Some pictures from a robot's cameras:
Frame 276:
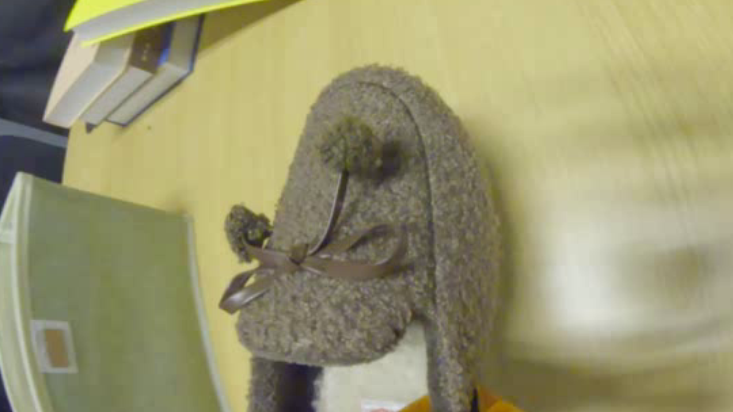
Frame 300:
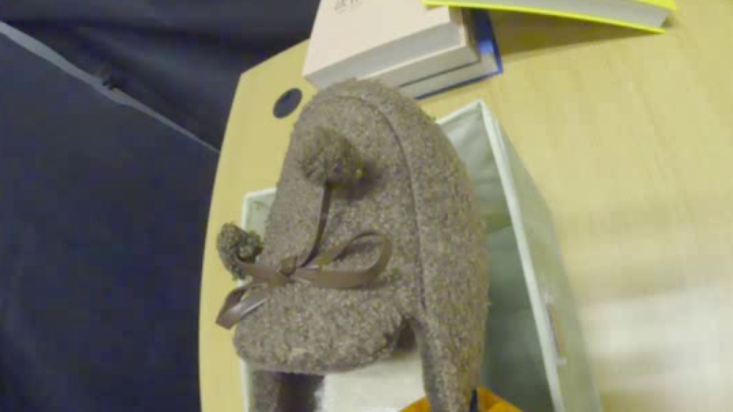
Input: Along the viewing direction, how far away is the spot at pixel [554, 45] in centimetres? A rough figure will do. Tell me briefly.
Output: Approximately 45cm.
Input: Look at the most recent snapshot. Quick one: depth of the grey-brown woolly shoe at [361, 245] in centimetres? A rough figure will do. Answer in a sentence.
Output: The camera is 14cm from the grey-brown woolly shoe at [361, 245].
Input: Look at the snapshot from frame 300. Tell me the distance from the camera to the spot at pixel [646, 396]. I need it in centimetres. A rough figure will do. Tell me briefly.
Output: Approximately 25cm.
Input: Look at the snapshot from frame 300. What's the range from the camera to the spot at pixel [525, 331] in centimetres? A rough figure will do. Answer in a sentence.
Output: That's 32cm.
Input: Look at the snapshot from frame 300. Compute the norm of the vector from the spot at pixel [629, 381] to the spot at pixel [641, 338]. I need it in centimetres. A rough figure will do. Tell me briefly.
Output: Looks like 4cm.
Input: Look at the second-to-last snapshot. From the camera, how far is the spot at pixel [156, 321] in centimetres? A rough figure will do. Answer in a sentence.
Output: The camera is 33cm from the spot at pixel [156, 321].
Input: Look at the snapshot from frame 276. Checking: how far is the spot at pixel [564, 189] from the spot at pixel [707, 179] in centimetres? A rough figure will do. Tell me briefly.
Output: ~8cm
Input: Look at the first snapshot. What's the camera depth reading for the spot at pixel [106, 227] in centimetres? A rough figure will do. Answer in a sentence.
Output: I'd estimate 33cm.
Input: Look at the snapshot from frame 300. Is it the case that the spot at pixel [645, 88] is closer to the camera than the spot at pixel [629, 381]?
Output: No.
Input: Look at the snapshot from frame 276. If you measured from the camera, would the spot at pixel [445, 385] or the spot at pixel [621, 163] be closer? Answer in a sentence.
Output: The spot at pixel [445, 385] is closer.
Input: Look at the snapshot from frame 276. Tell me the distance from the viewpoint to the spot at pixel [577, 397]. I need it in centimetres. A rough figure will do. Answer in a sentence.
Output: The depth is 18cm.
